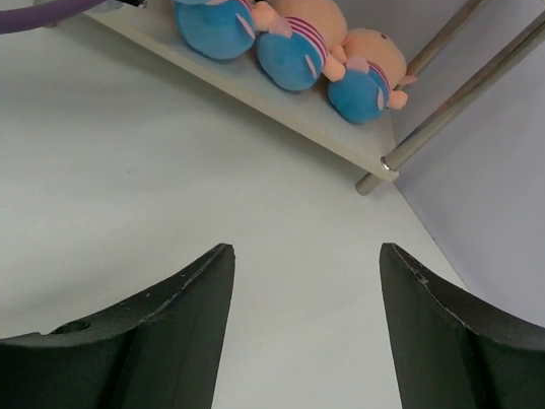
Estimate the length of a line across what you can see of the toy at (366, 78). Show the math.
Physical span: about 11.9 cm
Edges: (338, 50), (397, 109)
Span in pixels = sqrt((397 - 338)^2 + (109 - 50)^2) = 83 px
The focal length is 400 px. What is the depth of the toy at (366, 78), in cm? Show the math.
Distance from the camera = focal length * physical span / span in pixels = 400 * 11.9 / 83 = 57.3 cm
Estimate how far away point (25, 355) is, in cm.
4.2
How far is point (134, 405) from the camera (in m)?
0.067
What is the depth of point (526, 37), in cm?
42.7
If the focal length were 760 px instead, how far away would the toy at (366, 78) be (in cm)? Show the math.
Distance from the camera = focal length * physical span / span in pixels = 760 * 11.9 / 83 = 109.0 cm
